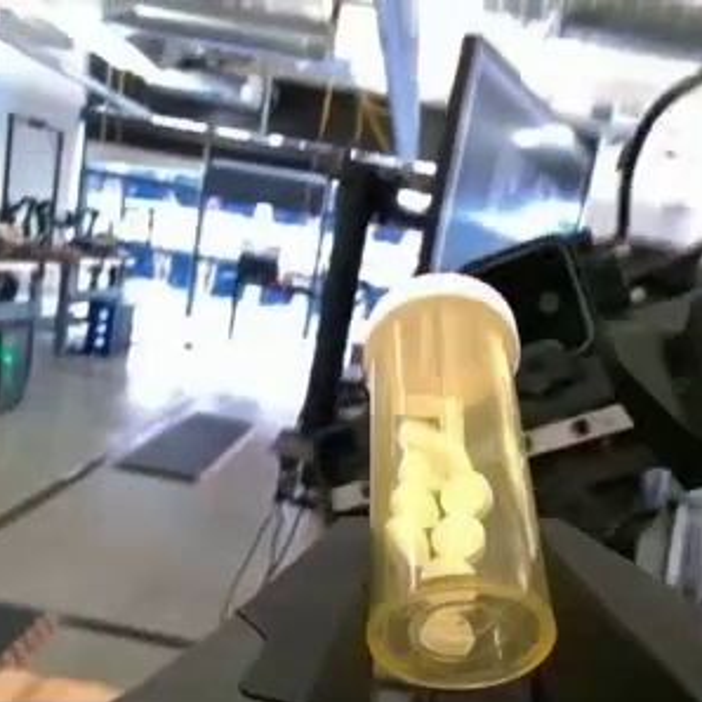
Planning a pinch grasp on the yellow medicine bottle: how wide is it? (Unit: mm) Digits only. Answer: 21
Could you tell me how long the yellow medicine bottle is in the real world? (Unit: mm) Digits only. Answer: 61
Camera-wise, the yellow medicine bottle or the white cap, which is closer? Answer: yellow medicine bottle
